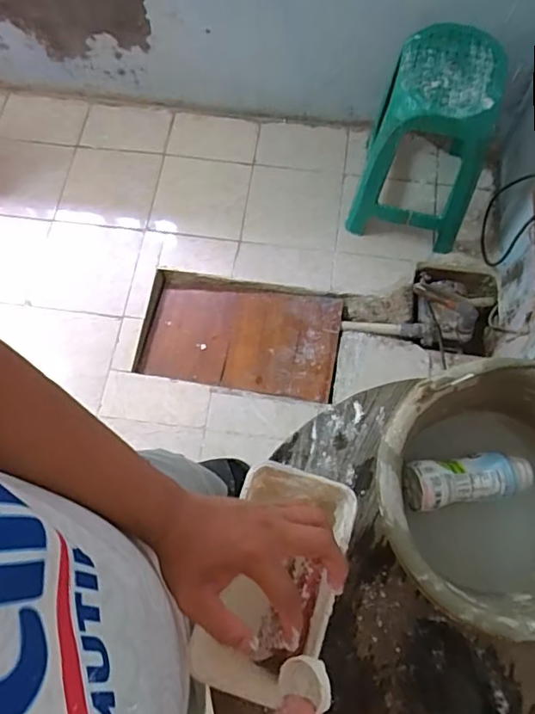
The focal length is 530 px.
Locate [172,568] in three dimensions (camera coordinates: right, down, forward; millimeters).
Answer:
(-73, 162, 403)

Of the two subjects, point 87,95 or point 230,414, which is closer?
point 230,414

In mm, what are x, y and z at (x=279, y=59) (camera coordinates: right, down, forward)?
(36, -915, 1621)

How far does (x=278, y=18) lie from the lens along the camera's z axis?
1519mm

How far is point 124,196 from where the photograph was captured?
5.630 feet

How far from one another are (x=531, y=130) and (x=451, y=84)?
1.649 ft

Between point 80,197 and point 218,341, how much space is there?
69.6 cm

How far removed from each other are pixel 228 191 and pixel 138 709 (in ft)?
5.186

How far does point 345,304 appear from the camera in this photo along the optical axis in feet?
5.219

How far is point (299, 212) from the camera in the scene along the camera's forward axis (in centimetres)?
166.8

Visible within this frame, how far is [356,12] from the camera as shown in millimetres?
1502

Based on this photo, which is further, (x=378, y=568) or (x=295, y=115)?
(x=295, y=115)

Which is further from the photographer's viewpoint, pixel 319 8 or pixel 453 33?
pixel 319 8

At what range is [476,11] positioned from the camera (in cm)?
139.9

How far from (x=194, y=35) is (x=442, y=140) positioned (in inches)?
34.03

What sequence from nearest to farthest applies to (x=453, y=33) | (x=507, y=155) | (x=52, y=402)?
(x=52, y=402) → (x=453, y=33) → (x=507, y=155)

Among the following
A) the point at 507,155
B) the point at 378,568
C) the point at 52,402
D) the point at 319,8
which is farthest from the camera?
the point at 507,155

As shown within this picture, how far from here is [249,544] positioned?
0.397 m

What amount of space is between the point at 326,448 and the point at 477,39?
117.5 centimetres

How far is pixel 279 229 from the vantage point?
5.405 ft

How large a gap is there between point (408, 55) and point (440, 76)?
0.097 m

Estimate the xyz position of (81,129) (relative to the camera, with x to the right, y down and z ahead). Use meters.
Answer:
(-0.635, -0.775, 1.795)

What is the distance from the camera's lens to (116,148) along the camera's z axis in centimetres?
177.4
